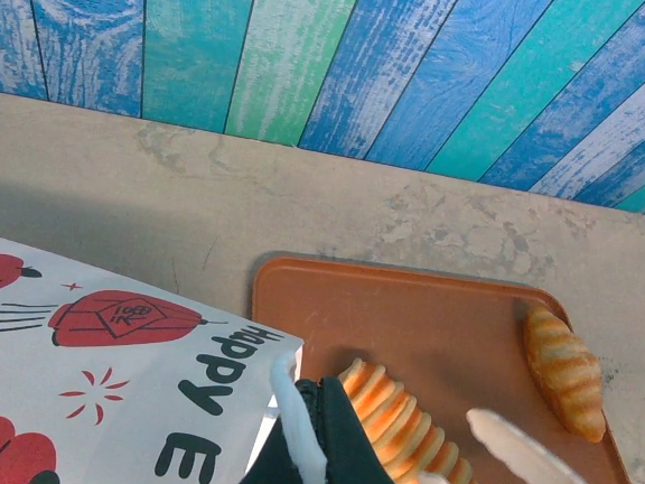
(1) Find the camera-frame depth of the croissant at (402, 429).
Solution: About 32.8 cm.
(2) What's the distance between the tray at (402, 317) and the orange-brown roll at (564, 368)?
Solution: About 17.0 cm.
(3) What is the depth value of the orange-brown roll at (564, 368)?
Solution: About 44.0 cm.
